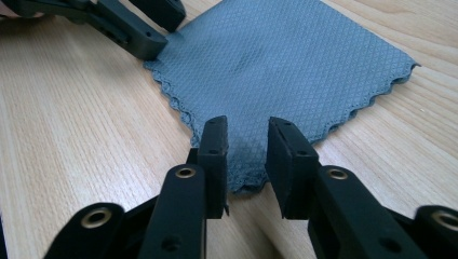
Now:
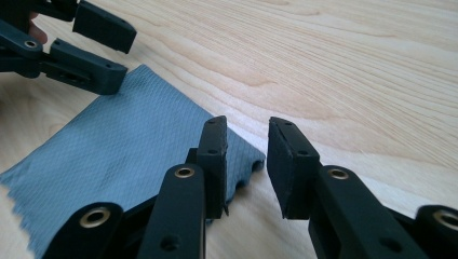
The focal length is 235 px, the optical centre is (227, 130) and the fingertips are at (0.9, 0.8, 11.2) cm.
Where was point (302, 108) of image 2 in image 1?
[448, 38]
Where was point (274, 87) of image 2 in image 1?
[413, 17]
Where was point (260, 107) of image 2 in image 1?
[398, 31]
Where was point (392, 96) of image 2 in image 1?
out of view
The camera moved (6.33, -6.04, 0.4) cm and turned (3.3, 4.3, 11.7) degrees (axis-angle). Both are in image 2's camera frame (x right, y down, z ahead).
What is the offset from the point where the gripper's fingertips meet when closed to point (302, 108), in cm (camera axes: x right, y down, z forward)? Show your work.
In image 1: (448, 38)
Lens distortion: small
Without the rotation = (448, 38) rotated by (-3.3, -4.3, -11.7) degrees = (393, 21)
Parallax in x = 393 - 302 = 91 px
Pixels from centre = 393 - 227 = 166 px
Depth = (focal length × move right - pixels from centre × move ahead) / parallax = (235 × 6.33 - 166 × 0.4) / 91 = (1487.55 - 66.4) / 91 = 1421.15 / 91 = 15.6 cm
Right of the camera = (x - centre x) × depth / focal length = (302 - 227) × 15.6 / 235 = 5.0 cm
Down from the camera = (y - centre y) × depth / focal length = (108 - 130) × 15.6 / 235 = -1.5 cm
Offset = (right, down, depth) - fingertips = (5.0, -1.5, 15.6) - (0.9, 0.8, 11.2) = (4.1, -2.3, 4.4) cm
Between the fingers? no
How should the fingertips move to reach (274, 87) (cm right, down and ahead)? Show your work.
In image 1: (413, 17)
Lens distortion: small
Without the rotation = (413, 17) rotated by (-3.3, -4.3, -11.7) degrees = (358, 8)
Parallax in x = 358 - 274 = 84 px
Pixels from centre = 358 - 227 = 131 px
Depth = (focal length × move right - pixels from centre × move ahead) / parallax = (235 × 6.33 - 131 × 0.4) / 84 = (1487.55 - 52.4) / 84 = 1435.15 / 84 = 17.1 cm
Right of the camera = (x - centre x) × depth / focal length = (274 - 227) × 17.1 / 235 = 3.4 cm
Down from the camera = (y - centre y) × depth / focal length = (87 - 130) × 17.1 / 235 = -3.1 cm
Offset = (right, down, depth) - fingertips = (3.4, -3.1, 17.1) - (0.9, 0.8, 11.2) = (2.5, -3.9, 5.9) cm
Between the fingers? no
